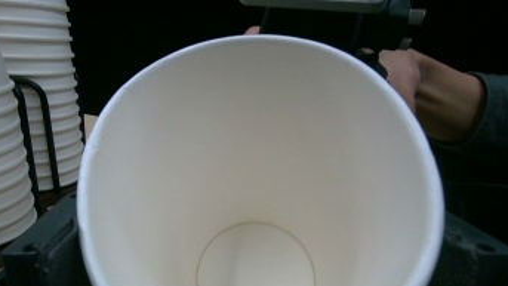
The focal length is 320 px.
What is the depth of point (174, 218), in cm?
10.8
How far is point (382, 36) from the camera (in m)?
0.16
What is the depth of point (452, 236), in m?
0.06
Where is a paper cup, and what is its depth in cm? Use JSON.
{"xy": [261, 194], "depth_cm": 12.5}
